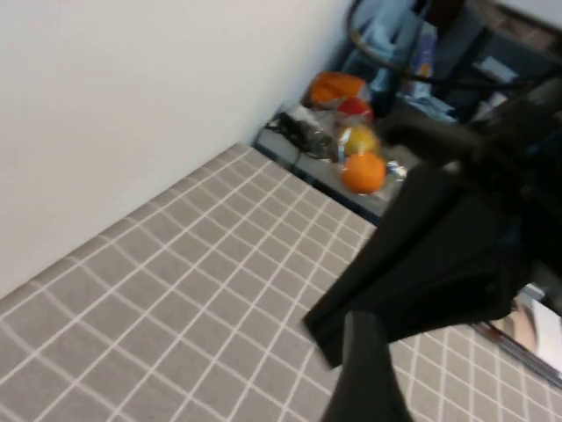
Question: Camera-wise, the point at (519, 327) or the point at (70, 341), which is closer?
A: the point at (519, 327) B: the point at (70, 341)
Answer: B

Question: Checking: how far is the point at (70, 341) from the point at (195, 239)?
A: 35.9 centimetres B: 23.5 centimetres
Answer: B

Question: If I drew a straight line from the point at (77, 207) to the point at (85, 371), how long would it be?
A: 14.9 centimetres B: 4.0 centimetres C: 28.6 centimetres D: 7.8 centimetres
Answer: A

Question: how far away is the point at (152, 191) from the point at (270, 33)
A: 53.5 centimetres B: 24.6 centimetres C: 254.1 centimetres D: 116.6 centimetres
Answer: B

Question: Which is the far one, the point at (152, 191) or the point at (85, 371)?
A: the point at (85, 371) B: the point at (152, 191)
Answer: B

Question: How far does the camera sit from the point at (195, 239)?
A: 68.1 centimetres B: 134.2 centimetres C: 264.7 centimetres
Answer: A

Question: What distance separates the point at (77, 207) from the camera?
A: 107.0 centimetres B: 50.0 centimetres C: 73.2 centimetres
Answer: B

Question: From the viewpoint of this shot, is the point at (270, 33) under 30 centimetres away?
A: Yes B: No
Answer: B

